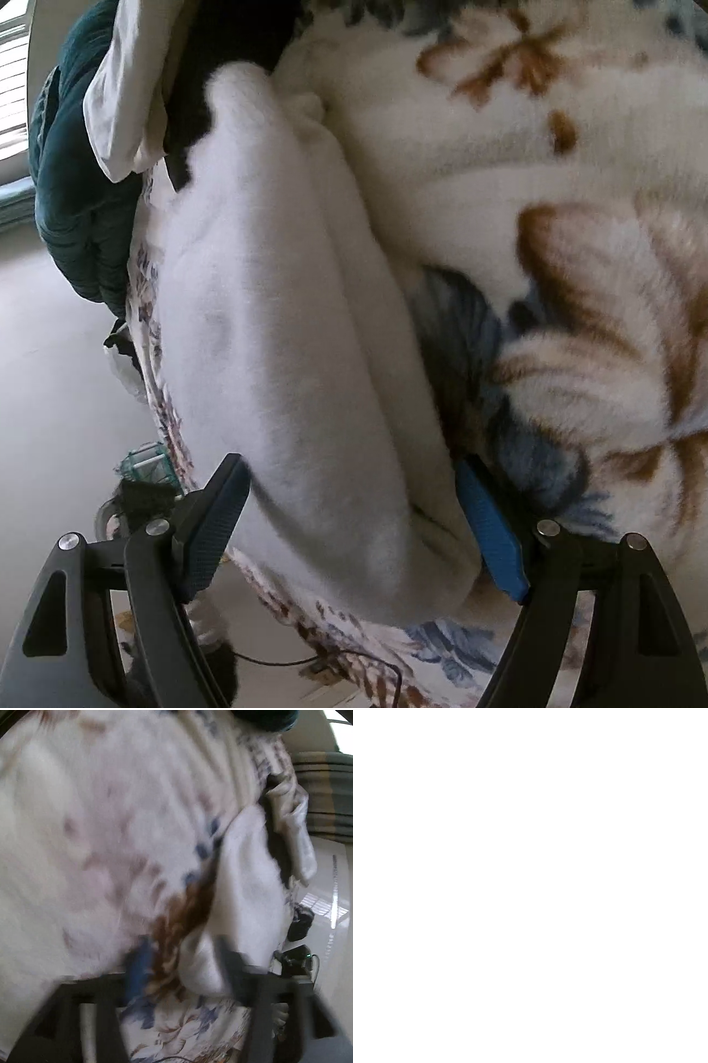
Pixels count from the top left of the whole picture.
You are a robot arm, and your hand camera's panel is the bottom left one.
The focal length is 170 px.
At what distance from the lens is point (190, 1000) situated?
185 mm

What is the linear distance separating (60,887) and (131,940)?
0.066 m

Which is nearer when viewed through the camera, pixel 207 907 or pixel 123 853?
pixel 123 853

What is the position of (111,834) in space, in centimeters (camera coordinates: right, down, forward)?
(-4.3, -3.4, 10.0)

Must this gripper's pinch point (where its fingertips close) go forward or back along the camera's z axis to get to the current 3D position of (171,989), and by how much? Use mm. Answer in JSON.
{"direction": "forward", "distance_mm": 28}

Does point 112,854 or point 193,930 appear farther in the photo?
point 193,930

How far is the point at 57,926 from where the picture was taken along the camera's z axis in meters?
0.080

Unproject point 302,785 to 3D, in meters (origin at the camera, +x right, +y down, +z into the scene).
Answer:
(1.026, -0.861, 0.880)

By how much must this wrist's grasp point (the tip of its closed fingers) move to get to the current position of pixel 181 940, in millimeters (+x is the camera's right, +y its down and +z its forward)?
(-1, 14, 31)

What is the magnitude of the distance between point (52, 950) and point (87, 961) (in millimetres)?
27

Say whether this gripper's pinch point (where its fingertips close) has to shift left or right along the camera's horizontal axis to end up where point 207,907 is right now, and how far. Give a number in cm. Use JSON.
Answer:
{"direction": "right", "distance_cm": 3.0}

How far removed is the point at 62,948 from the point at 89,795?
0.321 feet

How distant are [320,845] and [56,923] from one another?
1717 millimetres

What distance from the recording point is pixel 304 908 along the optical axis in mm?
794

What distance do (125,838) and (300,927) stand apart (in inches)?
36.79

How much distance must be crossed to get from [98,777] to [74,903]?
0.278 ft

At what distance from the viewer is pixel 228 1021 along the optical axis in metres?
0.336

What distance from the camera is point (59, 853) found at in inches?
3.02

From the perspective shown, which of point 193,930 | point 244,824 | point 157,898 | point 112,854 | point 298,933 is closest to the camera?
point 112,854

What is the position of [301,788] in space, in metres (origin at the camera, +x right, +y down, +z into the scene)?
(0.315, -0.258, 0.280)

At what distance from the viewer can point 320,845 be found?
1.045m

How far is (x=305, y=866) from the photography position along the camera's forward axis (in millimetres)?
334

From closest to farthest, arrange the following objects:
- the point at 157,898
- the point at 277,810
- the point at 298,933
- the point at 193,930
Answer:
the point at 157,898, the point at 193,930, the point at 277,810, the point at 298,933

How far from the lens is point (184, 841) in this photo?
0.497 ft

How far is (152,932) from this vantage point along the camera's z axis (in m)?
0.134

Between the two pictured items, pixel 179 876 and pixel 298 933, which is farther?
pixel 298 933

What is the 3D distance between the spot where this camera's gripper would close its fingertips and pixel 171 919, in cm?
2.4
